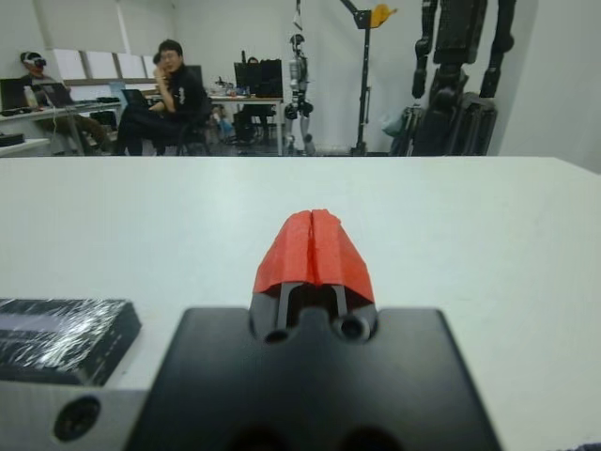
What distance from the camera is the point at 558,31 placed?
130.9 cm

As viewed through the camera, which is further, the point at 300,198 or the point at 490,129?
the point at 490,129

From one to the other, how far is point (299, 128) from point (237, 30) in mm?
1344

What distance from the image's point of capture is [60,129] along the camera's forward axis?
2113mm

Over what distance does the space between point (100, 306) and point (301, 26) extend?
2.68 metres

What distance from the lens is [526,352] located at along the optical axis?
0.576 feet

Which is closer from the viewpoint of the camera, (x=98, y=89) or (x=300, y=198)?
(x=300, y=198)

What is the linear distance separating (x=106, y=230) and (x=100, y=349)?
219 millimetres

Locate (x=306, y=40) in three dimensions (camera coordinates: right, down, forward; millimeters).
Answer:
(-25, -1630, 2246)

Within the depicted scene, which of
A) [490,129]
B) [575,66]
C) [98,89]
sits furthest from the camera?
[98,89]

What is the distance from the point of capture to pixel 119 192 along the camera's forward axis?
17.77 inches

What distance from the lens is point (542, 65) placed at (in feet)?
4.69

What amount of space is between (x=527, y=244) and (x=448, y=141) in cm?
166.0

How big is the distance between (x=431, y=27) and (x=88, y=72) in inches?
133.18

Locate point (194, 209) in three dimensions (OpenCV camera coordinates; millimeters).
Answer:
(-159, -48, 388)

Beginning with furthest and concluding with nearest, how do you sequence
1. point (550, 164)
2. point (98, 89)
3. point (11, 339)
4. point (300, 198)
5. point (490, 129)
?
point (98, 89) > point (490, 129) > point (550, 164) > point (300, 198) > point (11, 339)

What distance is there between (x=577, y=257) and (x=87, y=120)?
3135mm

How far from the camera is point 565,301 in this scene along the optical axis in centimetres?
21.8

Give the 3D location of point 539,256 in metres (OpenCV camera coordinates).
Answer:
(0.228, 0.012, 0.276)

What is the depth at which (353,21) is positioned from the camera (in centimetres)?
214.7

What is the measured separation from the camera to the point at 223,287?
235mm

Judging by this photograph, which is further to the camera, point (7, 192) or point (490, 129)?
point (490, 129)

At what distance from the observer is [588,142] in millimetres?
1276
